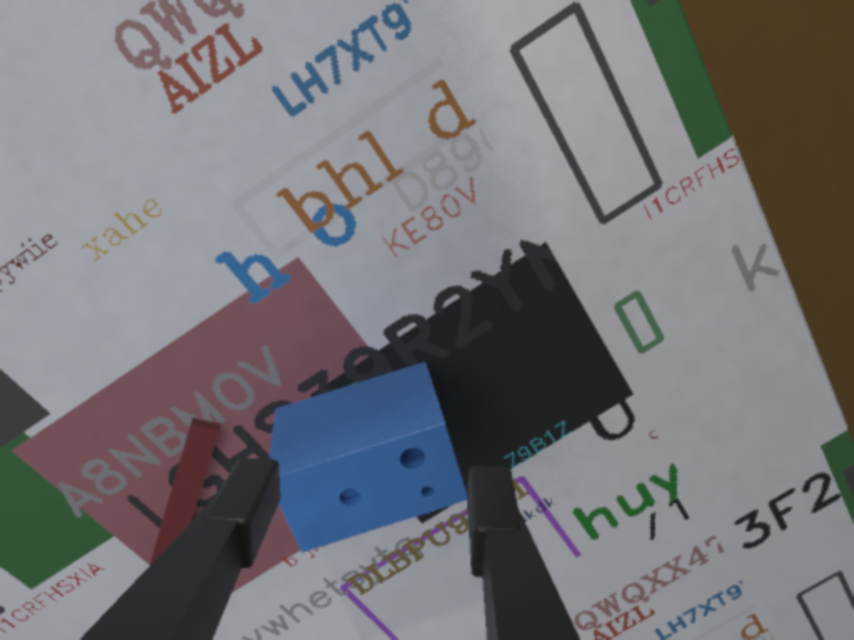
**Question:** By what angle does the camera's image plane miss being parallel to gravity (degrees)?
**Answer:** 65

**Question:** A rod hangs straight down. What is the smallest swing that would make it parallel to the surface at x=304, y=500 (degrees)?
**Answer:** 90

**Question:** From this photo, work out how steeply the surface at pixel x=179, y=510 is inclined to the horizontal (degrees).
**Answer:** 0

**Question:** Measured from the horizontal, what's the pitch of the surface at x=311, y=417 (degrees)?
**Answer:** 90

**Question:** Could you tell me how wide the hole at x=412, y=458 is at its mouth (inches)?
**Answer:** 0.4

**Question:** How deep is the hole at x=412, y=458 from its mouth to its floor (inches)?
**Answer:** 0.5

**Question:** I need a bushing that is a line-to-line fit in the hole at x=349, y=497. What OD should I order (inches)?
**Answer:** 0.3

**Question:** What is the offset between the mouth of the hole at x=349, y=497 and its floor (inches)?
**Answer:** 0.2

